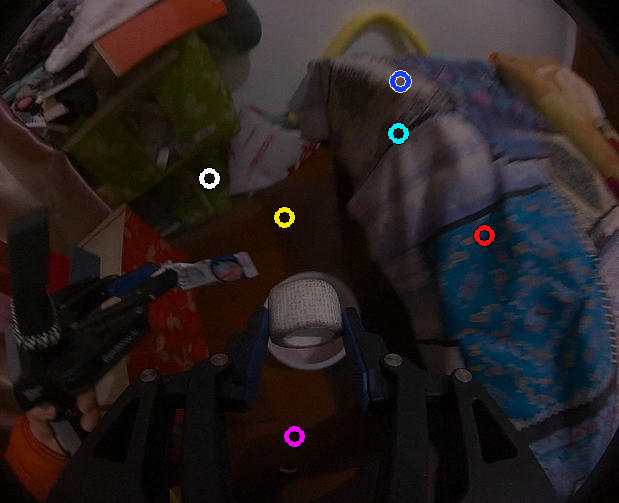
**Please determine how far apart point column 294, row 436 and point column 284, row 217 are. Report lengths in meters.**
0.663 m

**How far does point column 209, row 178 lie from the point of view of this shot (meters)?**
0.702 m

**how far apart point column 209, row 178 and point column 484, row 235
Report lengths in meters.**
0.744 m

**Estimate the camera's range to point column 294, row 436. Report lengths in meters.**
0.490 m

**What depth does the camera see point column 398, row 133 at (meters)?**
0.218 m

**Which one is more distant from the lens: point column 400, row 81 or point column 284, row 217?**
point column 284, row 217

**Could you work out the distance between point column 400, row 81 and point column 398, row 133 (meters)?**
0.078 m

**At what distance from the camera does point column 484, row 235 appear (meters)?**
0.184 m

